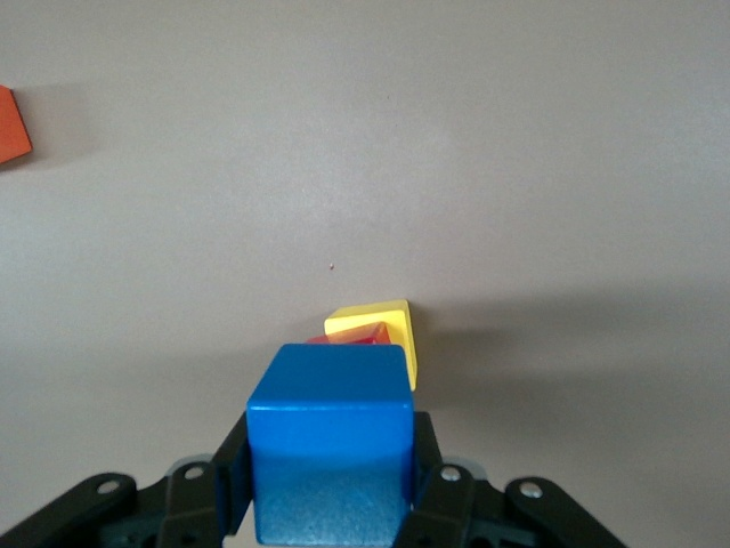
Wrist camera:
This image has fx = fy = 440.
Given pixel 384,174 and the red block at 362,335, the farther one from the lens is pixel 384,174.
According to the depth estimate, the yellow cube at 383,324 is 25.8 cm from the camera.
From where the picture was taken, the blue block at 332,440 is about 12.9 cm away.
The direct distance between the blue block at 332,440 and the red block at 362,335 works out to 11.3 cm.
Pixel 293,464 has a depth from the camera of 13.0 cm.
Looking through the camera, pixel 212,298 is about 32.4 cm away.
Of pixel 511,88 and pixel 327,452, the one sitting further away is pixel 511,88.
